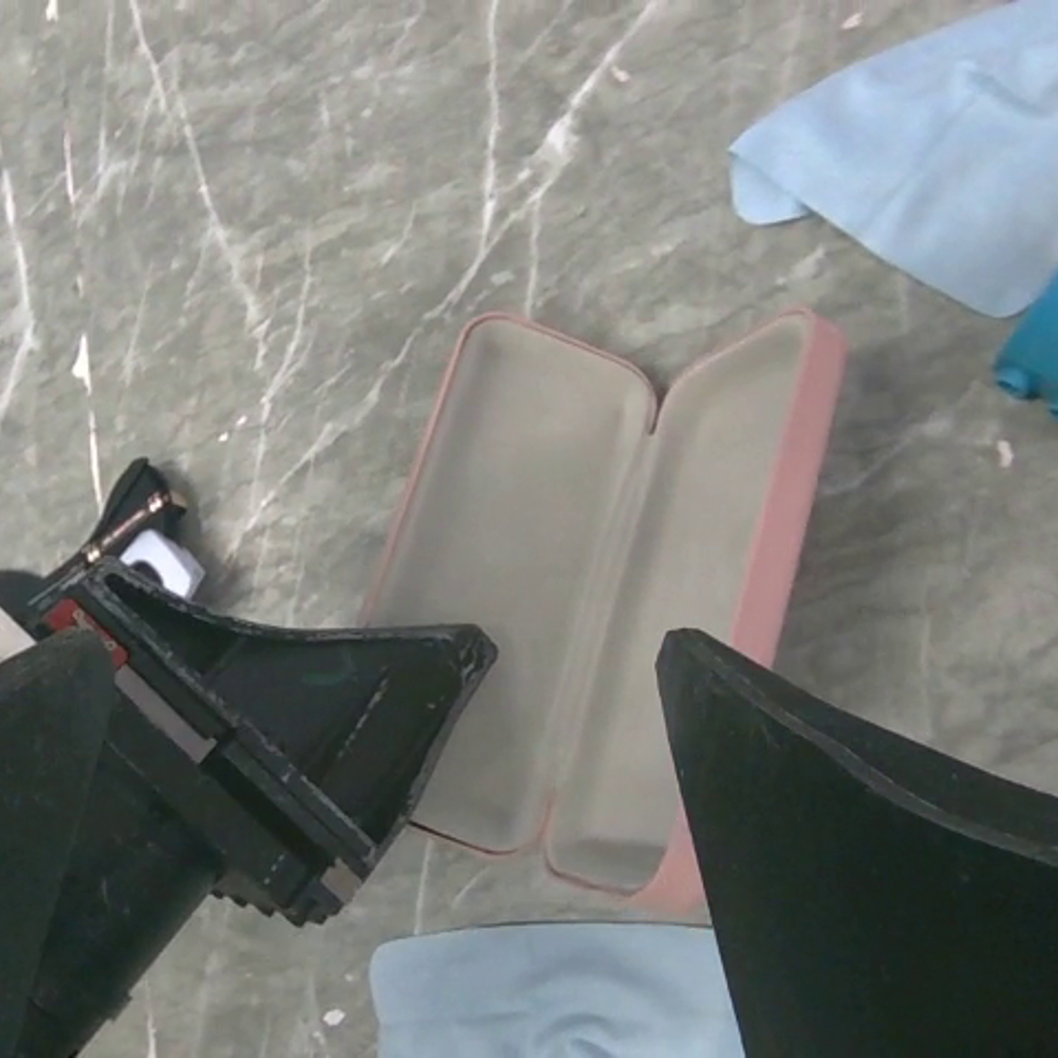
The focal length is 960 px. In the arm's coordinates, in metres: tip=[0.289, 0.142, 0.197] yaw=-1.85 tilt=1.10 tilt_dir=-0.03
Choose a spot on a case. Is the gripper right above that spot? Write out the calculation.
Case: pixel (607, 552)
Going straight down, the gripper lands at: (622, 668)
Gap right in the picture ~ -0.009 m
Gap up in the picture ~ 0.037 m
Picture right, in the arm's axes = (cos(yaw), sin(yaw)) = (cos(-1.85), sin(-1.85)) = (-0.276, -0.961)
Picture up, in the arm's axes = (-sin(yaw), cos(yaw)) = (0.961, -0.276)
Move = gap right * picture right + gap up * picture up = -0.009 * (-0.276, -0.961) + 0.037 * (0.961, -0.276) = (0.038, -0.002) m
New position = tip + move = (0.289, 0.142) + (0.038, -0.002) = (0.327, 0.140) m
Distance to move = sqrt(0.038**2 + (-0.002)**2) = 0.038 m
Lined up (within 0.02 m)? 0.038 >= 0.02, so no
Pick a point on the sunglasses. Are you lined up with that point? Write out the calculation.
Sunglasses: pixel (124, 505)
Going straight down, the gripper lands at: (622, 668)
Gap right in the picture ~ -0.210 m
Gap up in the picture ~ 0.070 m
Picture right, in the arm's axes = (cos(yaw), sin(yaw)) = (cos(-1.85), sin(-1.85)) = (-0.276, -0.961)
Picture up, in the arm's axes = (-sin(yaw), cos(yaw)) = (0.961, -0.276)
Move = gap right * picture right + gap up * picture up = -0.210 * (-0.276, -0.961) + 0.070 * (0.961, -0.276) = (0.125, 0.182) m
New position = tip + move = (0.289, 0.142) + (0.125, 0.182) = (0.414, 0.324) m
Distance to move = sqrt(0.125**2 + 0.182**2) = 0.221 m
Lined up (within 0.02 m)? 0.221 >= 0.02, so no
